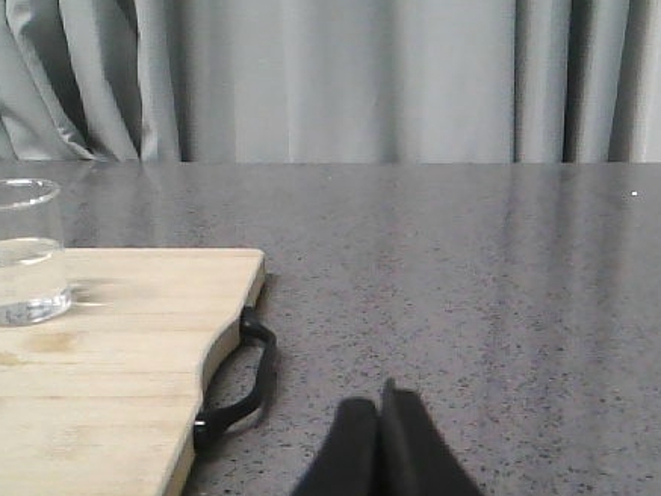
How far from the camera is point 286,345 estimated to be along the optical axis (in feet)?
1.27

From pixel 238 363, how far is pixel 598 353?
0.18 metres

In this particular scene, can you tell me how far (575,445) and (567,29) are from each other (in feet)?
1.74

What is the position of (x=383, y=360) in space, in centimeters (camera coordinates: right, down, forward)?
(2.6, 5.6, 36.7)

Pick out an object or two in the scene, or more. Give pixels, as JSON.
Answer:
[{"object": "beaker", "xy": [11, 253]}]

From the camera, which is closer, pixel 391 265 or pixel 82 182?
pixel 391 265

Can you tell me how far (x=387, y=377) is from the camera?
0.35 metres

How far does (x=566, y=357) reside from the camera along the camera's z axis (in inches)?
14.23

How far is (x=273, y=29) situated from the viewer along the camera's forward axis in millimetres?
747

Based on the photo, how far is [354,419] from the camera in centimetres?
10.3

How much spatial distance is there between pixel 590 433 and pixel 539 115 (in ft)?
1.62

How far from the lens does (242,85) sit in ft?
2.57

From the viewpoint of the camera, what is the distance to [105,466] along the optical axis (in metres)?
0.26

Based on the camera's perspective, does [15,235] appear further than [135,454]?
Yes

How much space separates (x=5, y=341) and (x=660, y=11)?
0.63 metres

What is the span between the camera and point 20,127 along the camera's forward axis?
793 mm

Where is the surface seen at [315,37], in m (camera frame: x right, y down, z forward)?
(-0.015, -0.208, 0.735)

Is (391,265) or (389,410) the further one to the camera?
(391,265)
